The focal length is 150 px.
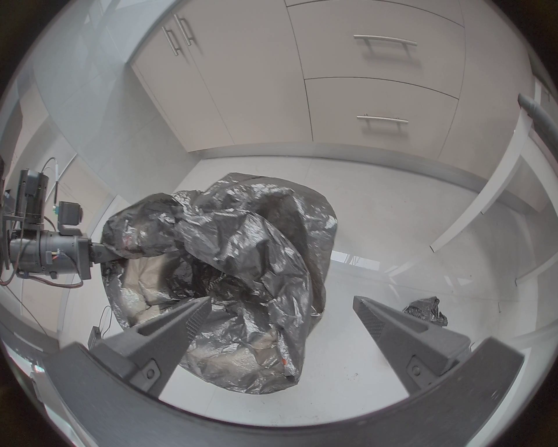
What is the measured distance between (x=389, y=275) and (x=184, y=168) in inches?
44.55

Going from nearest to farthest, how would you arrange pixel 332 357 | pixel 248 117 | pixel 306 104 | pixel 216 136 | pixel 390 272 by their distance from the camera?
pixel 332 357, pixel 390 272, pixel 306 104, pixel 248 117, pixel 216 136

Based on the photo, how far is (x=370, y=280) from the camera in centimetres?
33.2

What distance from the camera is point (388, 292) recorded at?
30.3 centimetres

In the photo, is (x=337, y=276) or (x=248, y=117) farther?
(x=248, y=117)

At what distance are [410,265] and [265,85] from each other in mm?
691

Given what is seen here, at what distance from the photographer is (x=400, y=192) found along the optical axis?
437 mm

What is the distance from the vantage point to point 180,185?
0.81 meters

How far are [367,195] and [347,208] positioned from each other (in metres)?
0.10

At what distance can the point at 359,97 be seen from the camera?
31.4cm

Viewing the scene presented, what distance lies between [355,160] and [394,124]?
23.3cm

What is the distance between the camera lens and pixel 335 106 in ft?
1.20

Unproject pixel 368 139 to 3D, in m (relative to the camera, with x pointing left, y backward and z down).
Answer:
(-0.298, -0.413, -0.279)

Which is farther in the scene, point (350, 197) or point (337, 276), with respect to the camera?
point (350, 197)

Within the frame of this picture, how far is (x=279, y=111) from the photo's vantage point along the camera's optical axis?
0.45 m

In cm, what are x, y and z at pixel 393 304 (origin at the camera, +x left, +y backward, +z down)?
(-28.0, -28.4, 19.7)

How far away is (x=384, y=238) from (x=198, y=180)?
916 millimetres

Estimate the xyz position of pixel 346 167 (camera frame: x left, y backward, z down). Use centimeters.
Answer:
(-27.4, -55.5, -22.7)

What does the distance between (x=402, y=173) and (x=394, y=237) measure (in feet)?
1.01

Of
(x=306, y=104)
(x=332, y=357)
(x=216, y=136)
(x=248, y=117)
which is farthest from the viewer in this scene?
(x=216, y=136)

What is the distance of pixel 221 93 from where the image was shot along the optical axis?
0.43 meters

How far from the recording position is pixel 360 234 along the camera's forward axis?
1.321ft

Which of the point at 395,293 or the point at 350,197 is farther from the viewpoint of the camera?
the point at 350,197
